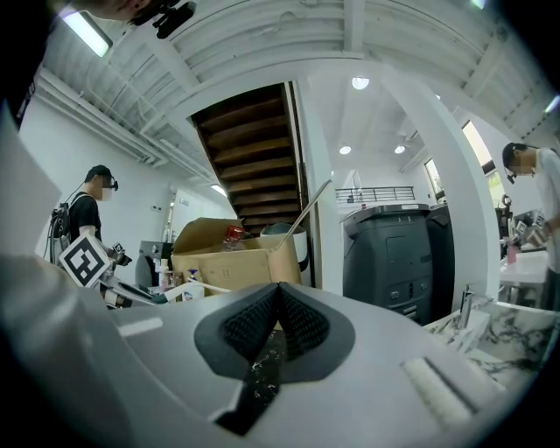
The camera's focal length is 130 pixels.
> What is the distance between the camera and point (343, 168)?
approximately 5.26 m
> Need to know the nearer one: point (253, 199) or point (246, 145).
point (246, 145)
> is point (196, 166) further away than 1.2 m from cam
yes
> Guess how far point (272, 180) is from the lens.
approximately 1.98 m
> How much distance separates the camera from point (265, 163)?
approximately 1.79 m
> What's the distance from my viewpoint to point (172, 126)?
approximately 1.24 m
